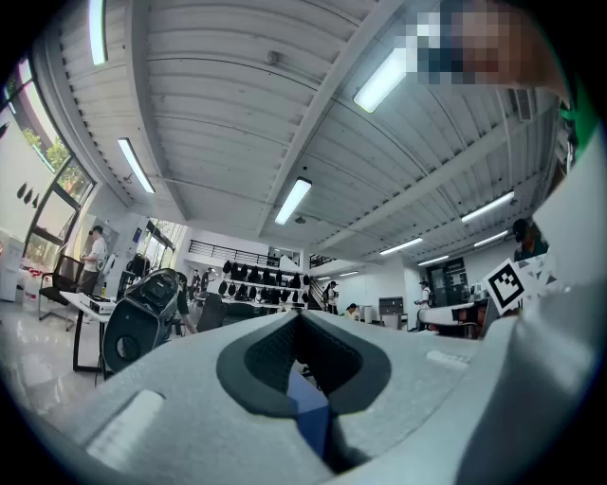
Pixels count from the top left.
the surface at (213, 227) or the surface at (248, 172) nearer camera	The surface at (248, 172).
the surface at (279, 114) depth	1.2m.
the surface at (320, 198) distance from the surface at (213, 227)	2.9m.
the surface at (239, 163) to the surface at (325, 235) dist	2.8m.
